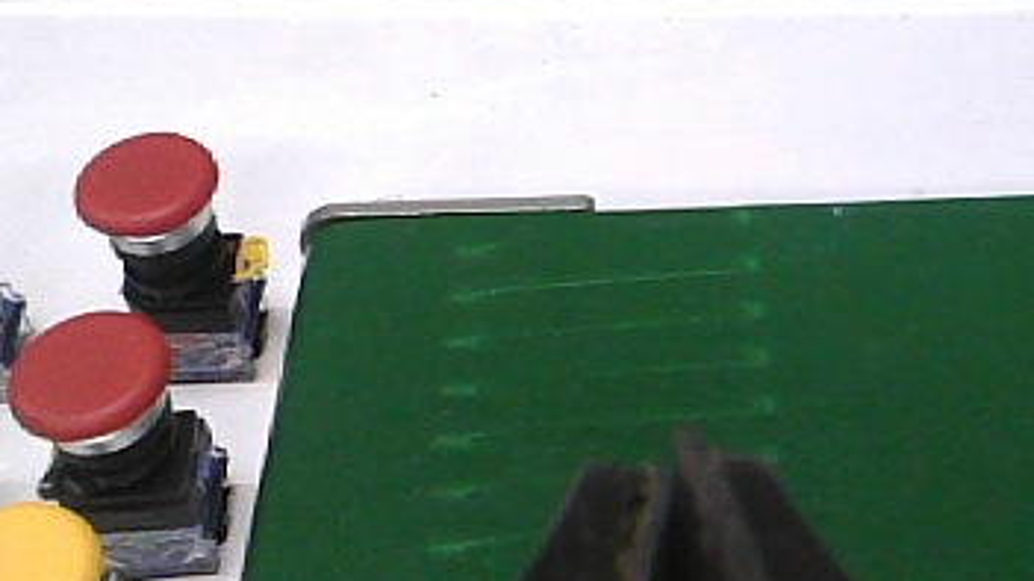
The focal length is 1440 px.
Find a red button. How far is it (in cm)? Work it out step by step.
Position in the image: (89, 381)
Edge pixels: (11, 384), (170, 372)
Span in pixels = √((170 - 11)² + (384 - 372)²) = 159 px
Actual span ≈ 3.7 cm
Depth = focal length × actual span / span in pixels = 1440 × 3.7 / 159 = 33.5 cm
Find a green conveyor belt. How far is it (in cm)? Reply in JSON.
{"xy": [955, 437], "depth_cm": 33.8}
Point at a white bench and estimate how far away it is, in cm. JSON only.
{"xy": [690, 84], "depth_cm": 53.1}
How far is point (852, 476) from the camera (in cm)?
33.2
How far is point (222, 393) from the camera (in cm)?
43.8
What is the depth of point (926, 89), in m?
0.526
